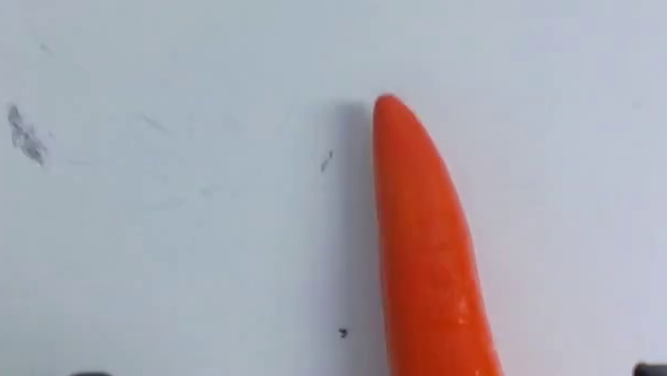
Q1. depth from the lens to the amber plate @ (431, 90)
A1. I can't answer that: there isn't an amber plate in the photo.

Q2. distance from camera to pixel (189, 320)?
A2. That's 28.1 cm.

